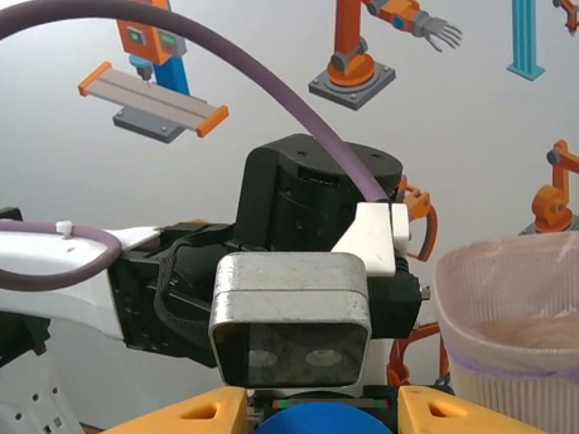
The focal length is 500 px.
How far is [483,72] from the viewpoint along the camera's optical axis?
0.71 m

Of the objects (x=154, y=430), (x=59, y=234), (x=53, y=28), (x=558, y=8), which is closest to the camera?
(x=154, y=430)

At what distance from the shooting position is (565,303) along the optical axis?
573mm

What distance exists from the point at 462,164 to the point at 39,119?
0.59m

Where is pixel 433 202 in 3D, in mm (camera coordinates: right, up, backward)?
(223, 22, -758)

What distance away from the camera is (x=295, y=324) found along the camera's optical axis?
12.5 centimetres

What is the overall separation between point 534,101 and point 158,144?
0.56 meters

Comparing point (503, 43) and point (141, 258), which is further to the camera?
point (503, 43)

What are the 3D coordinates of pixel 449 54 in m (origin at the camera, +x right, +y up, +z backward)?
(0.229, 0.231, -0.701)

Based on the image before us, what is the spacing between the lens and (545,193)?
77.6 cm

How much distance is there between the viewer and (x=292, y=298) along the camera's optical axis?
129 millimetres

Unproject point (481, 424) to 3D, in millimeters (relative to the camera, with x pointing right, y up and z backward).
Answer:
(28, -31, -71)

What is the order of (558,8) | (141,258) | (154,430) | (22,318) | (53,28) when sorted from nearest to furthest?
(154,430)
(141,258)
(22,318)
(53,28)
(558,8)

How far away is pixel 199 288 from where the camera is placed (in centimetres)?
24.8

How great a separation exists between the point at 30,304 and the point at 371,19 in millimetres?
554

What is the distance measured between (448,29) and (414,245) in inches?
12.61

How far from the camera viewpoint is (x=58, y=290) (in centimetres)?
29.8

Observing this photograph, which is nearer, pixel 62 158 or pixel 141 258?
pixel 141 258

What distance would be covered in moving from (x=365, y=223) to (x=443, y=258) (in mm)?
432

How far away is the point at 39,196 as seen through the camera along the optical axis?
2.254 feet

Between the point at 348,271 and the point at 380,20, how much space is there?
2.043ft

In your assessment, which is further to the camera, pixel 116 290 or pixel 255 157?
pixel 116 290

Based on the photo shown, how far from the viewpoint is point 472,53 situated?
2.310ft
